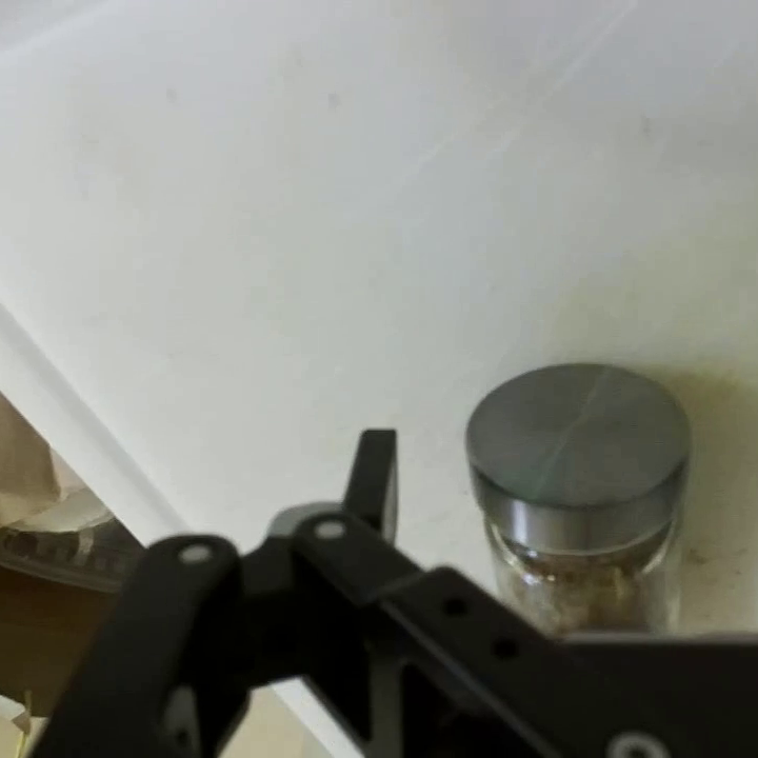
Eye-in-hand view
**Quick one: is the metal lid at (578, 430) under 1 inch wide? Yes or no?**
No

